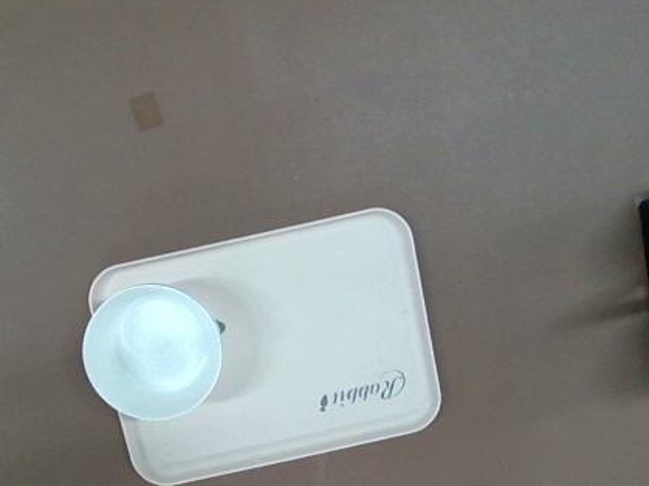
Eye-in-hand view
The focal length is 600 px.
the bowl physical width:
12.0 centimetres
line length the bowl at x=152, y=350 to the tray at x=336, y=322:
17.4 centimetres
the bowl distance to camera:
55.6 centimetres
